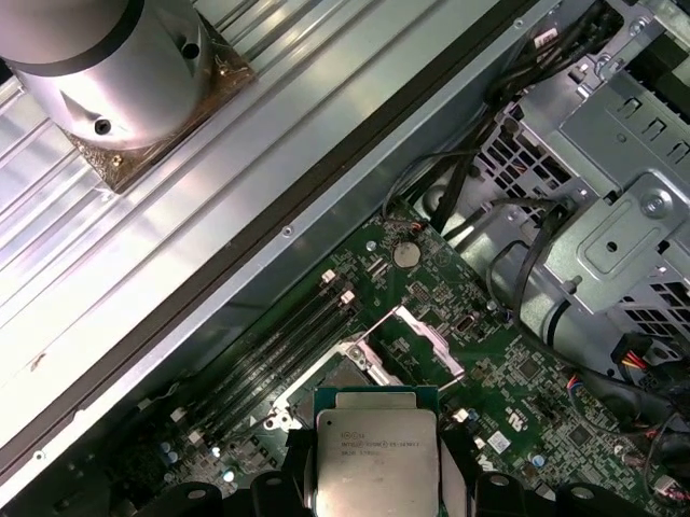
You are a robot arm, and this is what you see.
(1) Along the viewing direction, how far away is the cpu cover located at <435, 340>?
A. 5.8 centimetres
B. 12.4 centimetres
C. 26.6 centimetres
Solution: C.
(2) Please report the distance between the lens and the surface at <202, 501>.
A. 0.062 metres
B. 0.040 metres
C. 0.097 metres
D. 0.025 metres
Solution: C.
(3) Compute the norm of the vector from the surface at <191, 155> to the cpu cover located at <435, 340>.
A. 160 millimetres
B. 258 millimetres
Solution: B.
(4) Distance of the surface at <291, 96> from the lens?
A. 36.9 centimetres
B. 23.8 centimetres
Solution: A.
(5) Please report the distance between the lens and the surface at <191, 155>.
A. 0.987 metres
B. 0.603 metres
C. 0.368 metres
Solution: C.
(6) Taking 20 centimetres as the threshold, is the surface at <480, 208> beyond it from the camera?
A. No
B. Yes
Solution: B.
